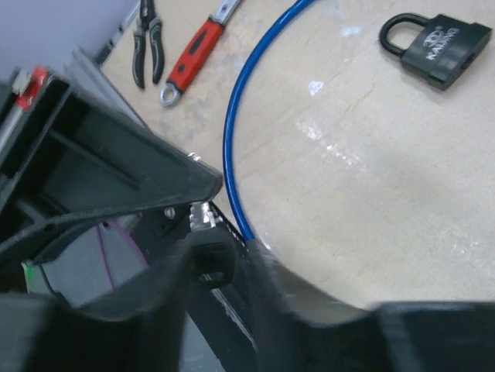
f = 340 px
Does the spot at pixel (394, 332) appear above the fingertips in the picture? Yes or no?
No.
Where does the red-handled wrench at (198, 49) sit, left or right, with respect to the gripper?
Left.
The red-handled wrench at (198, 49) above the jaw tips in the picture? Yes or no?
Yes.
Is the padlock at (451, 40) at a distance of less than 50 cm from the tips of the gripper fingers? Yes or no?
Yes.
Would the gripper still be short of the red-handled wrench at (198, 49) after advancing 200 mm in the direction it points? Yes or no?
Yes.
